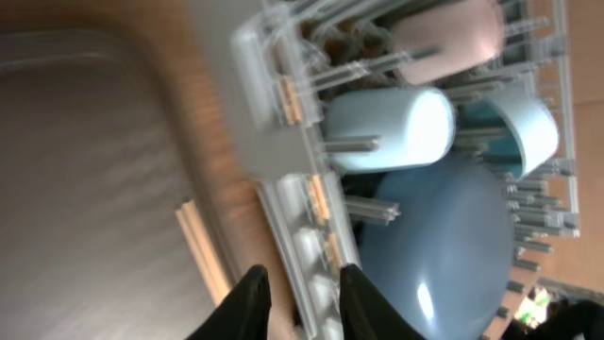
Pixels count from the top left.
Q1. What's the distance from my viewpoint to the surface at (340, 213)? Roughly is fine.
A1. 185 mm

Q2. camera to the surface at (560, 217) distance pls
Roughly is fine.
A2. 487 mm

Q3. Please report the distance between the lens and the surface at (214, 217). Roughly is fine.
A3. 239 mm

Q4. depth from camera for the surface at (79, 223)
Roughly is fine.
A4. 189 mm

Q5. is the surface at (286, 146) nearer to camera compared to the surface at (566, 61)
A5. yes

